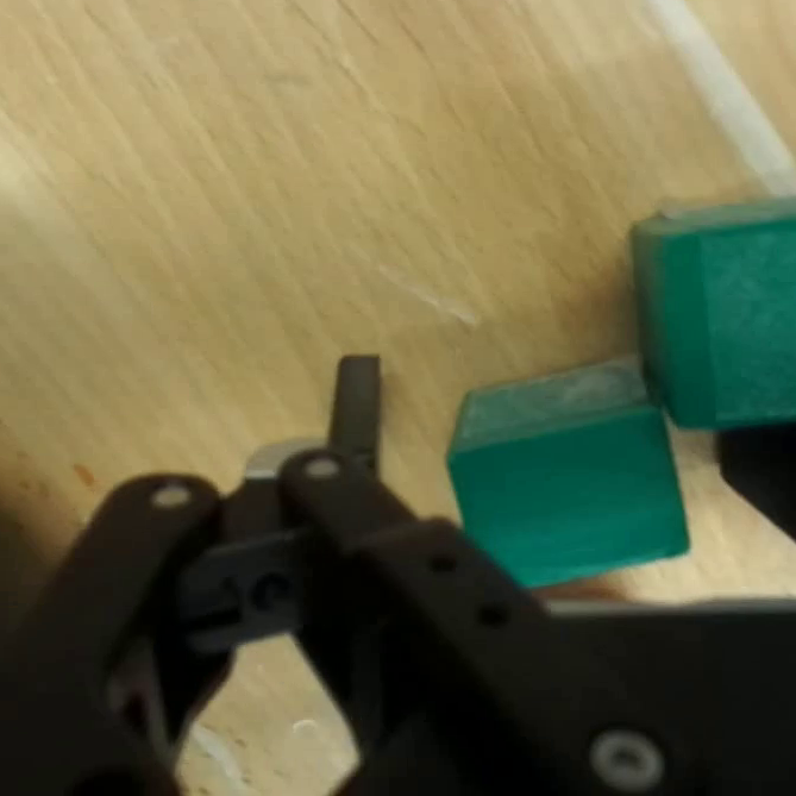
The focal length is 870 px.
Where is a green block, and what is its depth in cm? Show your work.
Location: (568, 488)
Endpoints: (456, 500), (671, 453)
Apparent size = sqrt((671 - 456)**2 + (500 - 453)**2) = 220 px
Real size ~ 3.2 cm
Distance = focal length * real size / apparent size = 870 * 3.2 / 220 = 12.7 cm
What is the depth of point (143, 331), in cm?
16.8
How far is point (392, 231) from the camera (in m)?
0.157
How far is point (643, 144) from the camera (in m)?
0.148
